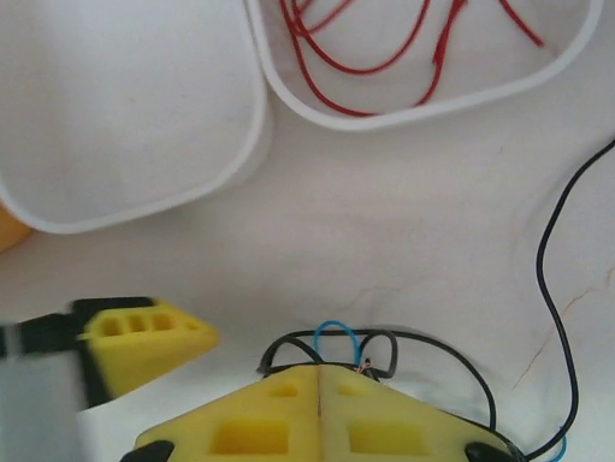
(1) The surface at column 614, row 317 and the white tray at column 574, row 34: which is further from the camera? Answer in a sentence.
Solution: The surface at column 614, row 317 is deeper.
(2) The surface at column 16, row 408 and the surface at column 241, row 448: which is further from the camera? Answer in a sentence.
Solution: The surface at column 16, row 408 is deeper.
(3) If you measured straight from the white tray at column 574, row 34 to the surface at column 191, row 261 with a ruler, what would you get? Tell me briefly.
Solution: Looks like 9.7 in.
(4) Report the depth value at the surface at column 191, row 261. Tell me briefly.
Solution: Looks like 12.1 in.
(5) is the surface at column 489, row 120 closer than 8 in to the camera
Return a boolean.
Solution: False
